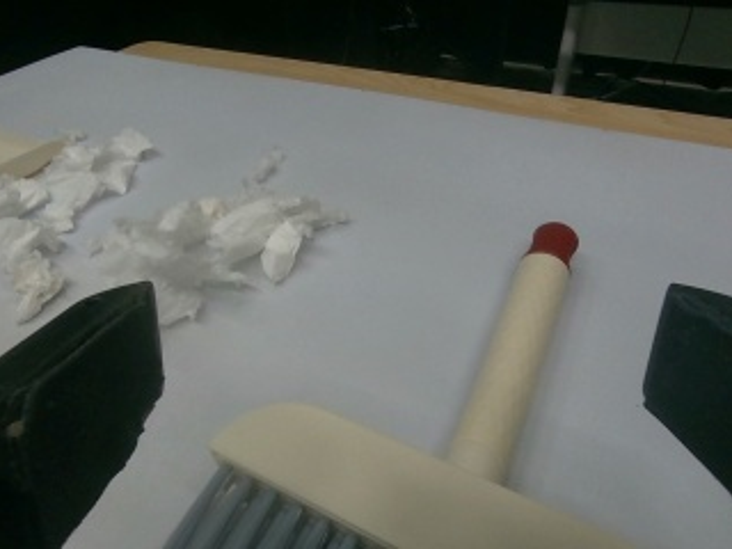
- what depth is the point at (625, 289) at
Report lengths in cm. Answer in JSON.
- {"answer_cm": 24.3}
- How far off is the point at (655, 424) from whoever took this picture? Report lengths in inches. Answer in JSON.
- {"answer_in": 7.5}
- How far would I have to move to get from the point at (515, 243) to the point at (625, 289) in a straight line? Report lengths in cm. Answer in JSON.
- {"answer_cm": 5.8}
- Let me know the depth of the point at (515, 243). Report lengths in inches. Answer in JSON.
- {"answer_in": 10.7}
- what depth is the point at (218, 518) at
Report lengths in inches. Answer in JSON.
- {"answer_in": 5.7}
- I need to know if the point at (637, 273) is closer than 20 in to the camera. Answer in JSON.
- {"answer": true}
